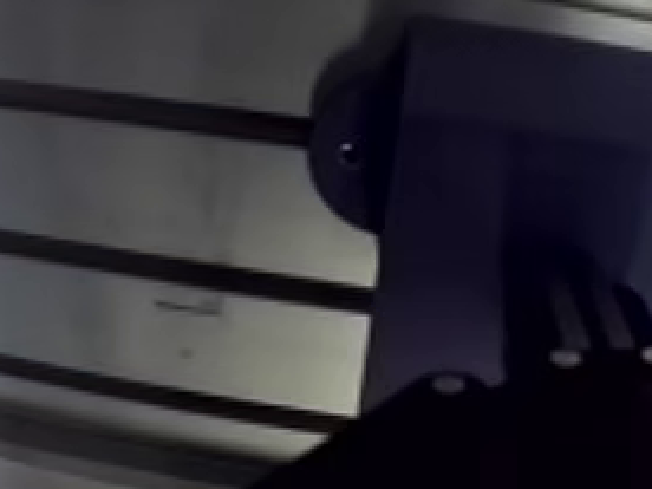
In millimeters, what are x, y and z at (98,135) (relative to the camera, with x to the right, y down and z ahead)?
(-65, -30, 252)

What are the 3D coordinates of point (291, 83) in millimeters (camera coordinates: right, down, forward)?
(-9, -42, 236)

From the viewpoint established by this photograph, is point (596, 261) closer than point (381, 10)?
Yes

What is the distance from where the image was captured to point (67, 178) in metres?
0.260

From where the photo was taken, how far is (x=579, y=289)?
0.524ft

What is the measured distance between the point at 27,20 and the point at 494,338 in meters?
0.153

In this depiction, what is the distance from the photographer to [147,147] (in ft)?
0.825

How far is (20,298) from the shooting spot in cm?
28.5

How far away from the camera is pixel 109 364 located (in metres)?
0.292

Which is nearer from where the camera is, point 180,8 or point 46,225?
point 180,8

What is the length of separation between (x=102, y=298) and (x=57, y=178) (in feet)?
0.139

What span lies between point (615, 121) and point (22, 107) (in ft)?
0.549

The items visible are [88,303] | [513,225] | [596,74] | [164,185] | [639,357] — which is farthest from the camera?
[88,303]

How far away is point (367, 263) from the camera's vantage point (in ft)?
0.855

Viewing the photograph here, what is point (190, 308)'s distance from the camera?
27.7 centimetres

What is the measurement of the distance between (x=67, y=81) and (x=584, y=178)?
14.9 cm

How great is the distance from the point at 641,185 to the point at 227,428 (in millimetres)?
181

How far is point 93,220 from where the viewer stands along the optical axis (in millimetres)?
266

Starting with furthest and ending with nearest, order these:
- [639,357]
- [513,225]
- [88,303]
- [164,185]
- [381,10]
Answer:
[88,303] → [164,185] → [381,10] → [513,225] → [639,357]

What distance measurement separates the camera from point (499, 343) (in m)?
0.183

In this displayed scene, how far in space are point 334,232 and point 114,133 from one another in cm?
6.8

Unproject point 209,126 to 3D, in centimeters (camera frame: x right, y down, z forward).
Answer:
(-3.3, -3.3, 25.1)

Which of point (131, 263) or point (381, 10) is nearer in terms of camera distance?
point (381, 10)
